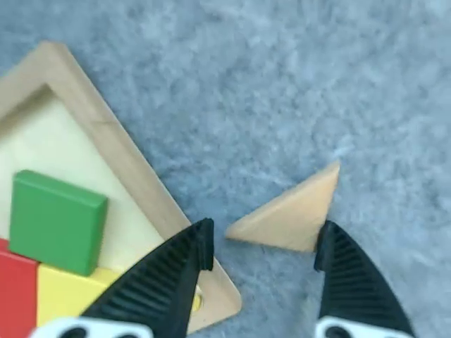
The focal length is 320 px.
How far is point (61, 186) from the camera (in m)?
0.122
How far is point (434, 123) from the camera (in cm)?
10.6
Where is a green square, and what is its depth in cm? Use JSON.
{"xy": [55, 222], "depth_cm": 12.4}
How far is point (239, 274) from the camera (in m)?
0.133
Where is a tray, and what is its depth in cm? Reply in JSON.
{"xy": [99, 127], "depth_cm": 11.1}
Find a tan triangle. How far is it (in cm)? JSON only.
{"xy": [290, 211], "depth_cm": 11.2}
